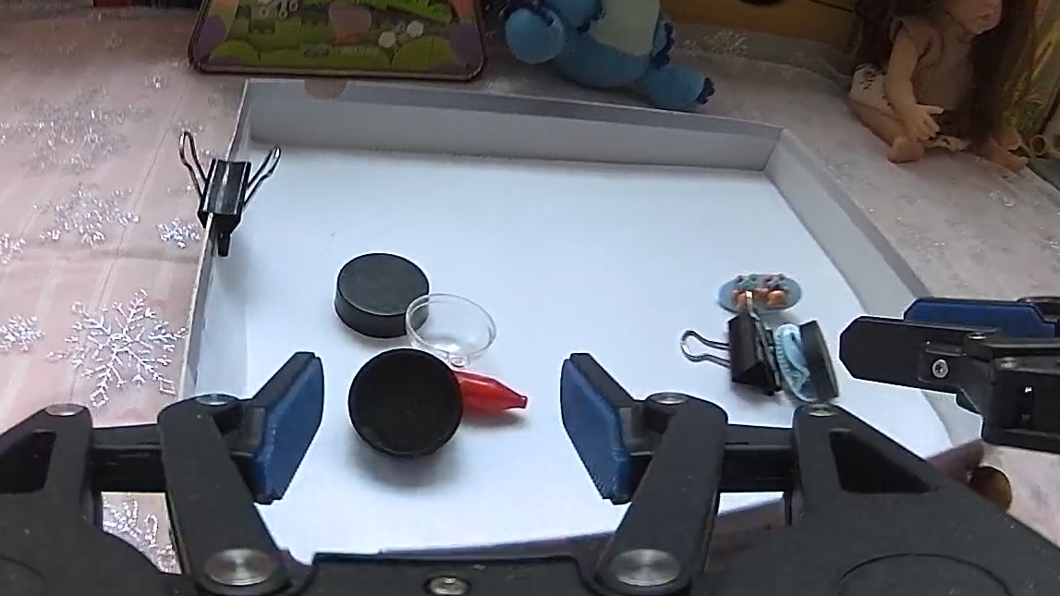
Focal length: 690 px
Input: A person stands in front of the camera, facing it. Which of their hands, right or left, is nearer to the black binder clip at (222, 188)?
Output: right
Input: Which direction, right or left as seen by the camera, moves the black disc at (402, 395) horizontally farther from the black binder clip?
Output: right
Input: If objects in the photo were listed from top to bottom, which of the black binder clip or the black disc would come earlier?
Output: the black binder clip
